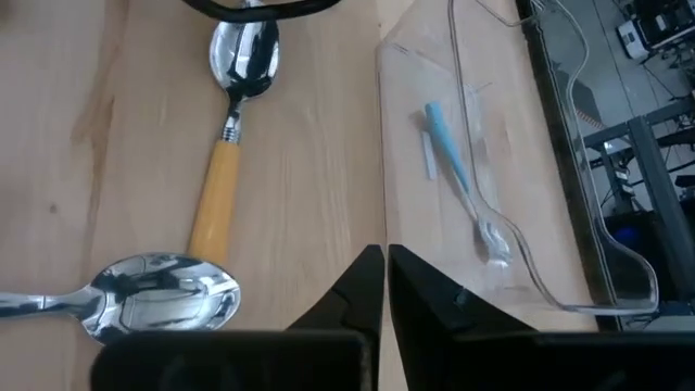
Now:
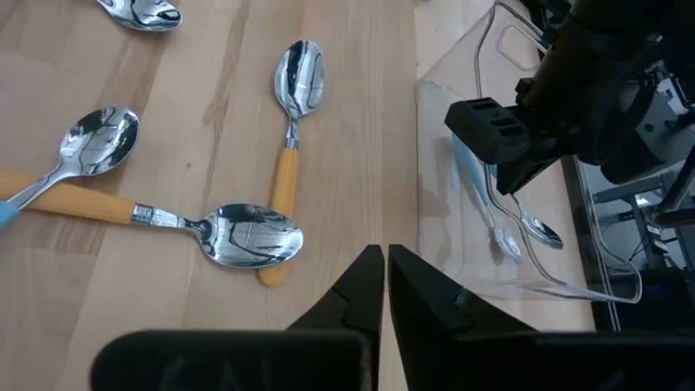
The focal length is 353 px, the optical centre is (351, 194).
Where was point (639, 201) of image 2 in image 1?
[607, 148]
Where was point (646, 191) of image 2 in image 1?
[614, 138]
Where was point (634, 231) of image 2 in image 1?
[604, 179]
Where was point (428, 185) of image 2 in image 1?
[402, 178]
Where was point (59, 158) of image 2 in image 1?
out of view
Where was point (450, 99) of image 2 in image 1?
[421, 65]
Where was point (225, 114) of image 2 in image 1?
[109, 123]
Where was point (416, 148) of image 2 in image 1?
[384, 134]
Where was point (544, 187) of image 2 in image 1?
[532, 159]
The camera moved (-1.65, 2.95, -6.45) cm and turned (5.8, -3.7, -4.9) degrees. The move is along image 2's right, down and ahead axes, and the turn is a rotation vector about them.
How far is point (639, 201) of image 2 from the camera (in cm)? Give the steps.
Same point in image 1: (607, 148)
Lens distortion: small
Without the rotation = (607, 148) rotated by (-5.8, 3.7, 4.9) degrees = (644, 207)
Shift in y = 207 − 201 = 6 px, too small to triangulate
Estimated depth ≈ 241.2 cm
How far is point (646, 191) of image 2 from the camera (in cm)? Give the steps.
Same point in image 1: (614, 138)
Lens distortion: small
Without the rotation = (614, 138) rotated by (-5.8, 3.7, 4.9) degrees = (651, 197)
Shift in y = 197 − 191 = 6 px, too small to triangulate
Estimated depth ≈ 234.7 cm
